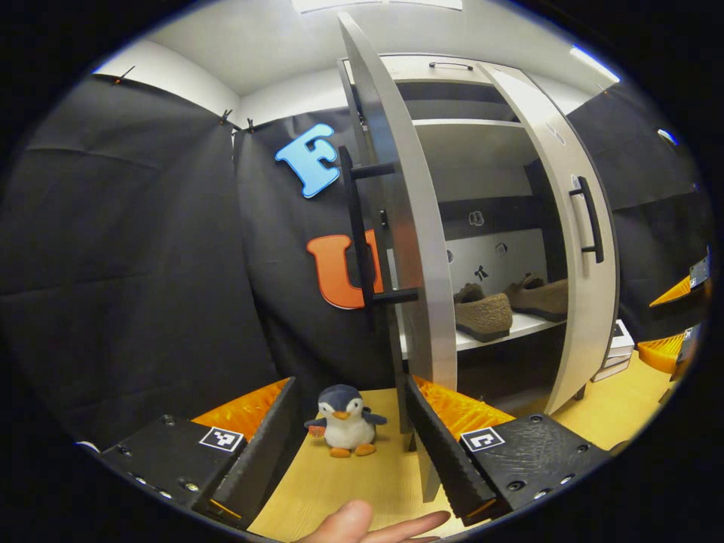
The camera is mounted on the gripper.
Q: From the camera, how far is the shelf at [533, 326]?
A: ~0.351 meters.
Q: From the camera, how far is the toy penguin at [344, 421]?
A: ~0.456 meters.
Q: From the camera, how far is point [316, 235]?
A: ~0.889 meters.
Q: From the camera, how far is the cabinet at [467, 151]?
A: ~0.481 meters.
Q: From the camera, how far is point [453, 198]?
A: ~0.625 meters.
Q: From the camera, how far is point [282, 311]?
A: ~0.883 meters.
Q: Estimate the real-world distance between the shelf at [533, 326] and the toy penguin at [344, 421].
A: ~0.466 meters.
